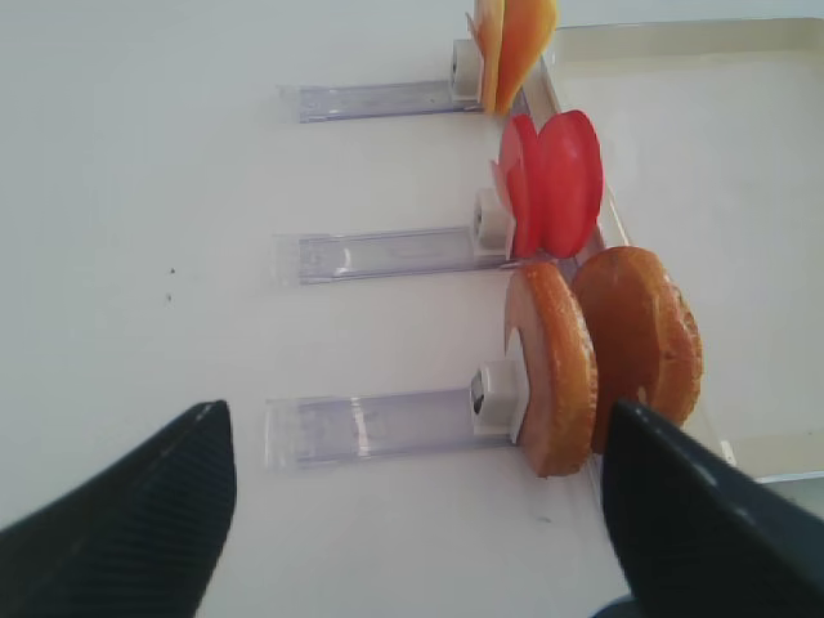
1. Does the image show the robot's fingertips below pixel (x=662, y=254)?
yes
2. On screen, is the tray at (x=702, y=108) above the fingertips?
yes
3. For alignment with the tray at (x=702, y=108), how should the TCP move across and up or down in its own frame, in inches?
right 8.7, up 0.6
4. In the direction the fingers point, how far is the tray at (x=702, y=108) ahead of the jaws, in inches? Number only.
15.3
